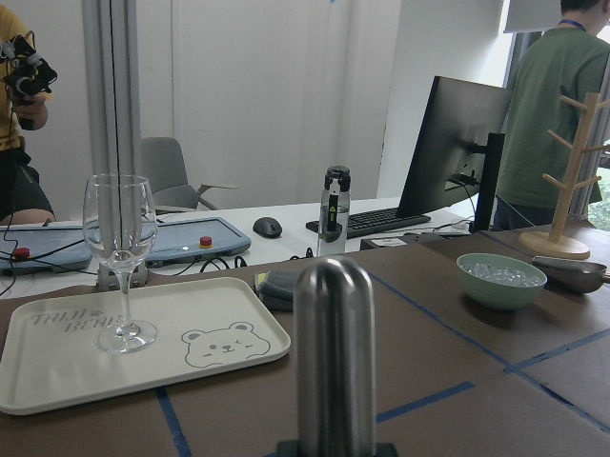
Has the spot at (180, 20) got more than 1000mm of space between it and the camera?

Yes.

How far does the camera sit from the spot at (220, 295)?

It's about 663mm away.

How far into the scene is the monitor, counting from the camera?

It's about 1090mm away.

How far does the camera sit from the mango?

I'd need a view that shows the mango, and this one doesn't.

